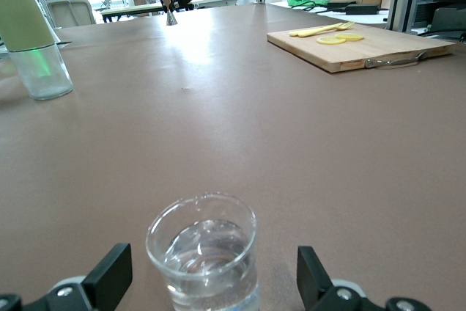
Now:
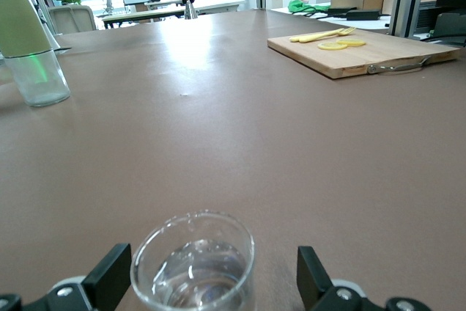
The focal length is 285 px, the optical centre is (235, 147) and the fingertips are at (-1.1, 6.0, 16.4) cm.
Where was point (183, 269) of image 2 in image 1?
[192, 247]
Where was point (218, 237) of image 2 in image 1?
[223, 216]
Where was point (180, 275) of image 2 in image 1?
[190, 251]
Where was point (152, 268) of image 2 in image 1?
[165, 242]
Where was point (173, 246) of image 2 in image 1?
[183, 223]
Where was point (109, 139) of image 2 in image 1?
[114, 131]
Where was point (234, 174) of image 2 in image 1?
[236, 164]
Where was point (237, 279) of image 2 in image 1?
[240, 253]
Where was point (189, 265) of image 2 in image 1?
[197, 244]
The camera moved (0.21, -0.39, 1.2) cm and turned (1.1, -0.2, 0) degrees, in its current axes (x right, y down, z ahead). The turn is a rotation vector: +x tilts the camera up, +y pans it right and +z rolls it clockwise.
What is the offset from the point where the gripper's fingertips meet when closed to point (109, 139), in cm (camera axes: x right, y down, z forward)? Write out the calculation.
In image 1: (114, 131)
Lens distortion: small
Corrected for the turn = (114, 131) rotated by (-1.1, 0.2, 0) degrees = (115, 137)
Parallax in x = 115 − 109 = 6 px, too small to triangulate
Depth ≈ 33.9 cm
Right of the camera = (x − centre x) × depth / focal length = (109 − 235) × 33.9 / 285 = -15.0 cm
Down from the camera = (y − centre y) × depth / focal length = (139 − 147) × 33.9 / 285 = -1.0 cm
From the fingertips = (right, down, depth) − fingertips = (-15.0, -1.0, 33.9) − (-1.1, 6.0, 16.4) = (-13.9, -7.0, 17.5) cm
Would closing now pinch that exact spot? no
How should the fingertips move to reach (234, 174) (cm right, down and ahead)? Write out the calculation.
In image 1: (236, 164)
Lens distortion: small
Corrected for the turn = (236, 164) rotated by (-1.1, 0.2, 0) degrees = (237, 169)
Parallax in y = 169 − 174 = -5 px, too small to triangulate
Depth ≈ 25.3 cm
Right of the camera = (x − centre x) × depth / focal length = (234 − 235) × 25.3 / 285 = -0.1 cm
Down from the camera = (y − centre y) × depth / focal length = (174 − 147) × 25.3 / 285 = 2.4 cm
From the fingertips = (right, down, depth) − fingertips = (-0.1, 2.4, 25.3) − (-1.1, 6.0, 16.4) = (1.0, -3.6, 8.9) cm
Would closing now pinch that exact spot? no
